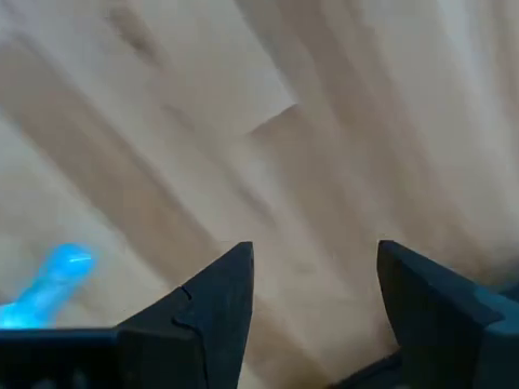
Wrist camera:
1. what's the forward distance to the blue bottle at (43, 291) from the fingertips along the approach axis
about 8.1 centimetres
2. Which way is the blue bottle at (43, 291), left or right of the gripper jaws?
left
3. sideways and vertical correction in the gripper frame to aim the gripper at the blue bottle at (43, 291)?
left 16.0 centimetres, then down 7.4 centimetres
